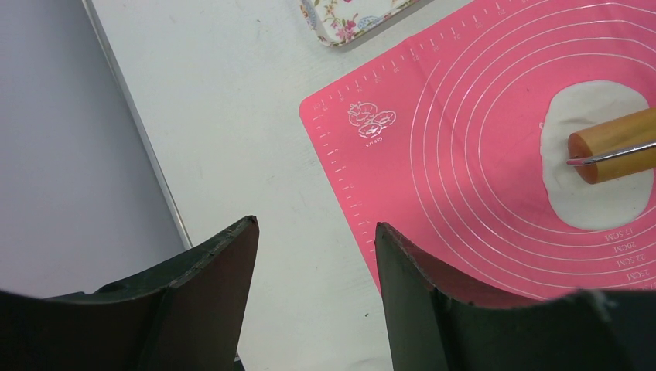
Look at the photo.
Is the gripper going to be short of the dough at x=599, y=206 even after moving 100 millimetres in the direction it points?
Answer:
no
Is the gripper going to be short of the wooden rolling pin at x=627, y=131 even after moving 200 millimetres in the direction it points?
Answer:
no
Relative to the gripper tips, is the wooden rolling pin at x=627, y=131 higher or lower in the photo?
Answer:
higher
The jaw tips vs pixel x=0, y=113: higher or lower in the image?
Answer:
lower
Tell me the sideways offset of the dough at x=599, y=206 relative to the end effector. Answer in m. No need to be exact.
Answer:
0.23 to the right
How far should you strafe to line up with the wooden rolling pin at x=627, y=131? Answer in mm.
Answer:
218 to the right
